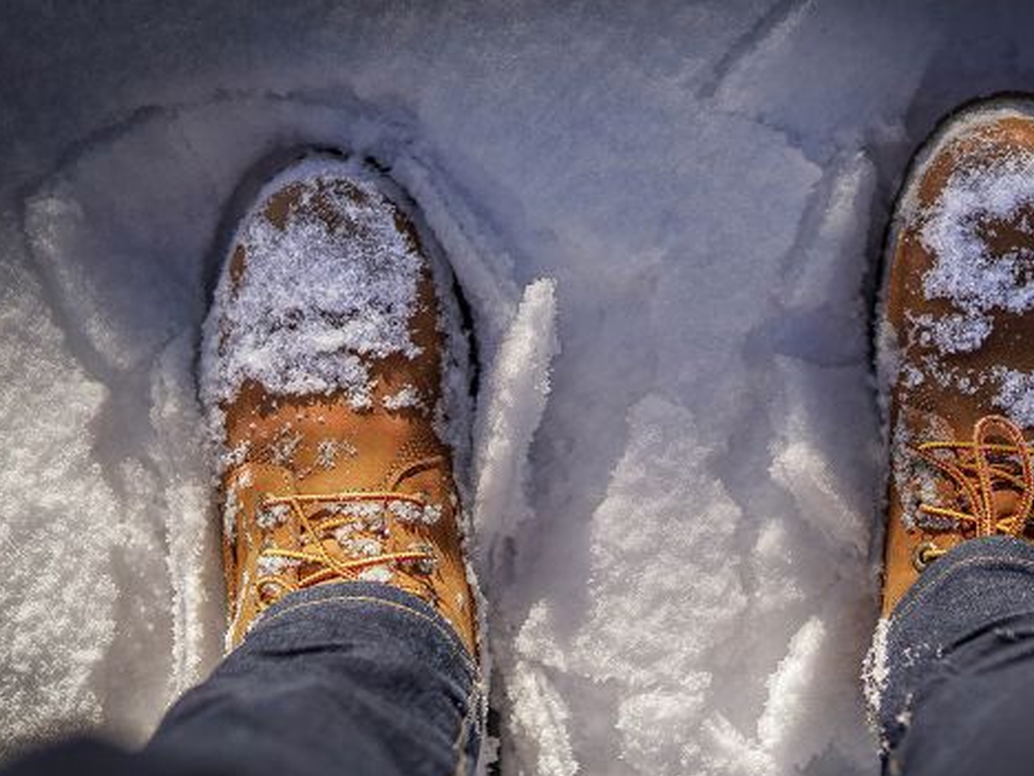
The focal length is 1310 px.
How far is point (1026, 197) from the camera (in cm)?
55.4
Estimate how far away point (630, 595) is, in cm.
56.5
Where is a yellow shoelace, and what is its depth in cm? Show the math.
Pixel: (321, 547)
Edge pixels: (261, 556), (427, 505)
Size in the image = √((427 - 261)² + (556 - 505)²) = 174 px
Actual size ≈ 7.1 cm
Distance = focal length × actual size / size in the image = 1310 × 7.1 / 174 = 53.5 cm
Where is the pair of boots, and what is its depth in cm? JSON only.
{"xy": [951, 374], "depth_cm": 56.4}
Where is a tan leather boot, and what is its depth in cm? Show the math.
Pixel: (1013, 352)
Edge pixels: (1004, 100), (1021, 538)
Size in the image = √((1021 - 1004)² + (538 - 100)²) = 438 px
Actual size ≈ 18.5 cm
Distance = focal length × actual size / size in the image = 1310 × 18.5 / 438 = 55.3 cm
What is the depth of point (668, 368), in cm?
56.7
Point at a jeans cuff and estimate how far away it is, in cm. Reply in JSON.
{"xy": [975, 613], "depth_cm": 47.6}
